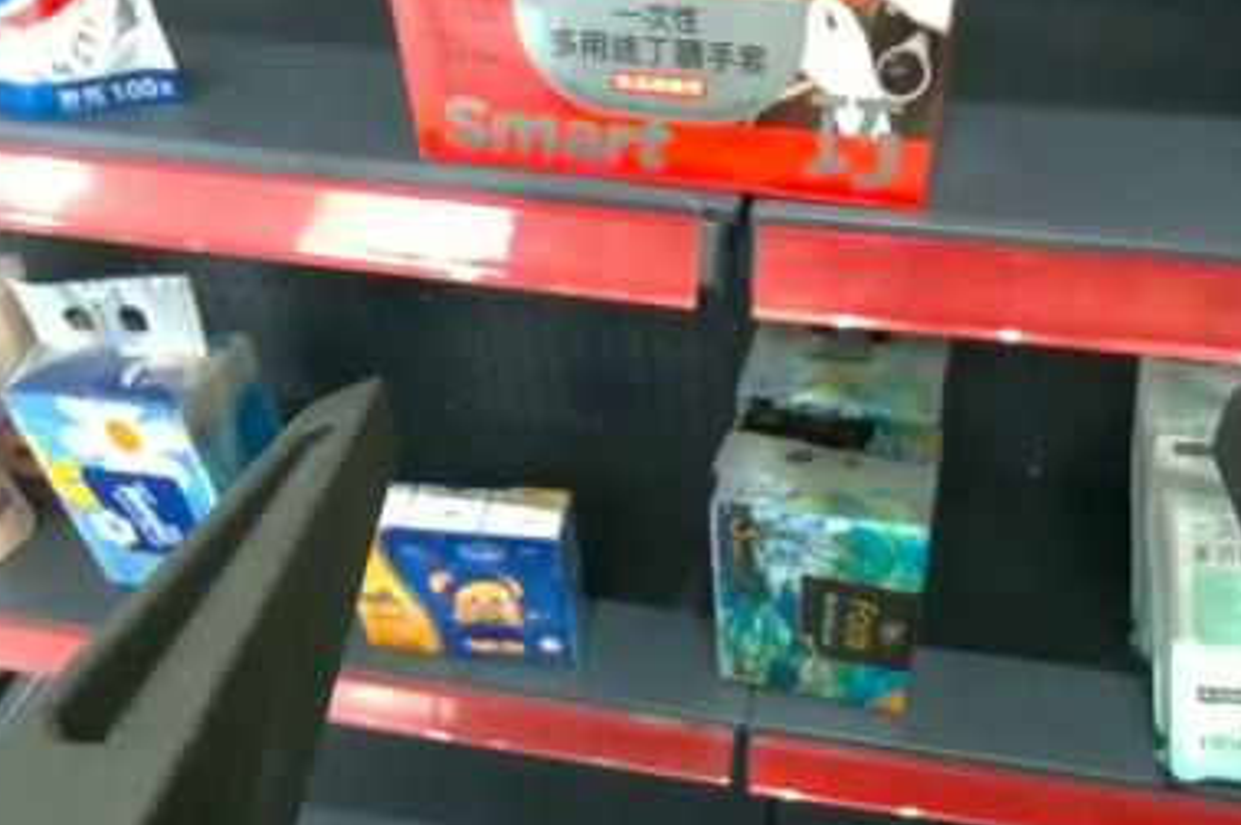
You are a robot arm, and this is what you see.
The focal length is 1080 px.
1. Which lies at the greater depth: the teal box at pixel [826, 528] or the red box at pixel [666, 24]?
the teal box
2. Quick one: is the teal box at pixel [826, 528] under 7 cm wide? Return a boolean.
false
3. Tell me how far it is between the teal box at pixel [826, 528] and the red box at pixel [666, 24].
About 300 mm.
